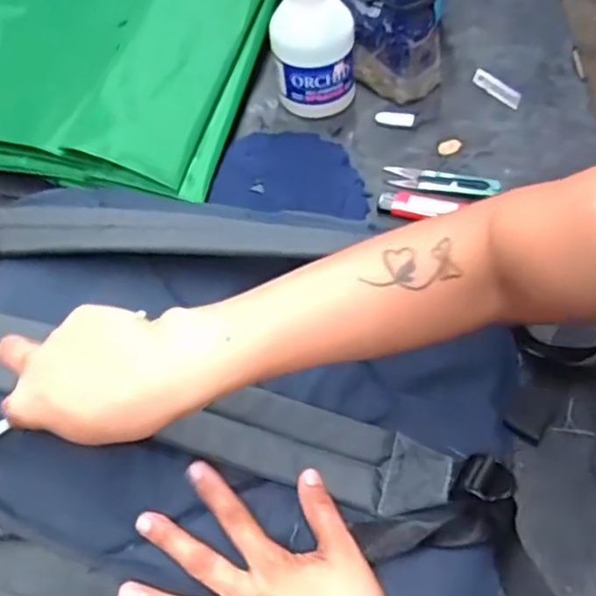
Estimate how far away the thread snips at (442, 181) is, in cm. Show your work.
Edge pixels: (384, 171), (501, 185)
True span ≈ 10.7 cm
Span in pixels = √((501 − 384)² + (185 − 171)²) = 118 px
Focal length ≈ 660 px
Depth = focal length × true span ÷ span in pixels = 660 × 10.7 ÷ 118 = 59.8 cm
